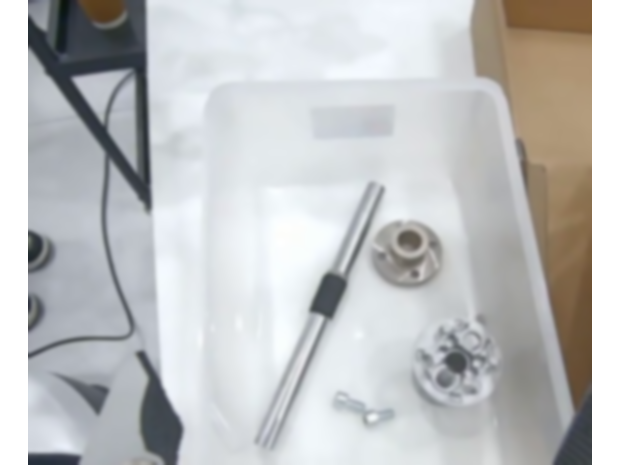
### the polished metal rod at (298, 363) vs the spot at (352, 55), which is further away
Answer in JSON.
{"value": "spot at (352, 55)"}

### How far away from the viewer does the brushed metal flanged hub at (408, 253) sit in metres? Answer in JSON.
{"value_m": 0.333}

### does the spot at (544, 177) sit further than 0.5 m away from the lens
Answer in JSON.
{"value": false}

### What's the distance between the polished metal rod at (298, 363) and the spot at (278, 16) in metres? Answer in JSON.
{"value_m": 0.367}

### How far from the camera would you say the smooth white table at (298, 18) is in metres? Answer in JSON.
{"value_m": 0.502}

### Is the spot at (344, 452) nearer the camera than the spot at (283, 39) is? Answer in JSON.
{"value": true}

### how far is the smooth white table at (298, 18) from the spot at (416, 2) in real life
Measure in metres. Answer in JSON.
{"value_m": 0.126}

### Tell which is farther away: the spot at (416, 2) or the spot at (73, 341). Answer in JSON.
{"value": "spot at (73, 341)"}

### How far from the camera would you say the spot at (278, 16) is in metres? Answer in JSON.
{"value_m": 0.507}

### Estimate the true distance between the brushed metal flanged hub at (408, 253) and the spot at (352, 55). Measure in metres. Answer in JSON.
{"value_m": 0.232}

